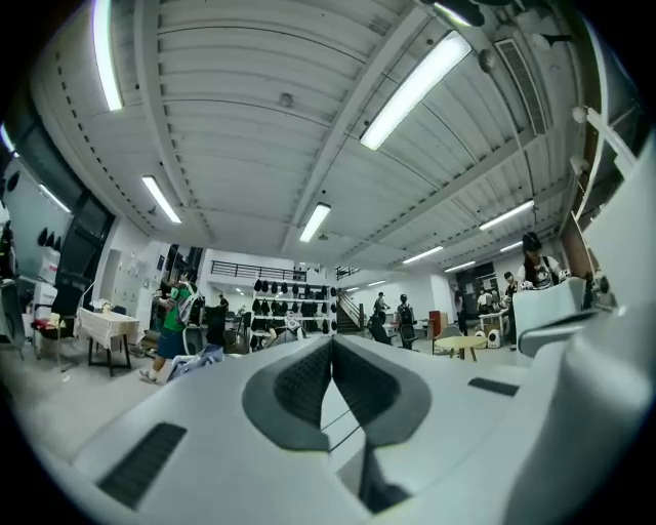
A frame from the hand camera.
The camera's distance to pixel (329,238) comes out to 12.3 feet.
The 3D distance between pixel (287,217) and pixel (420,205) comes to 8.2 feet.
The depth of pixel (340,257) exceeds that of pixel (287,217) by 5.9 feet.
Of the two, pixel (420,205) and pixel (415,135), the farther is pixel (420,205).
The z-distance from the camera to pixel (275,163) is 5.7 feet.
Relative to the camera, pixel (293,184) sits at a depth of 6.9 feet.
